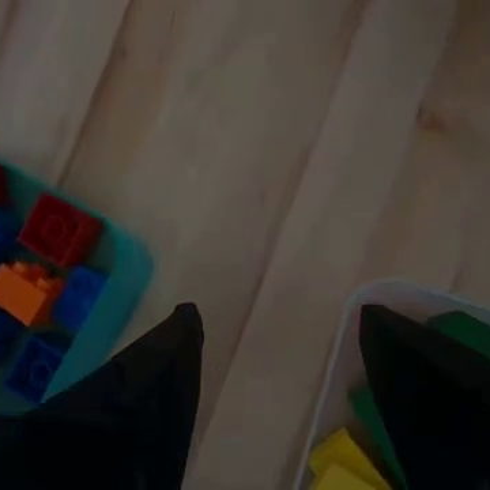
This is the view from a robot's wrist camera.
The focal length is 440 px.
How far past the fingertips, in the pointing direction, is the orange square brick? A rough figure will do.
~0.11 m
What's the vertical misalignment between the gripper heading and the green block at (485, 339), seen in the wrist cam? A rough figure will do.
0.06 m down
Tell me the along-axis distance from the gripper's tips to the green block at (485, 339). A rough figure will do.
~0.09 m
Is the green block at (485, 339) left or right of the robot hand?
right
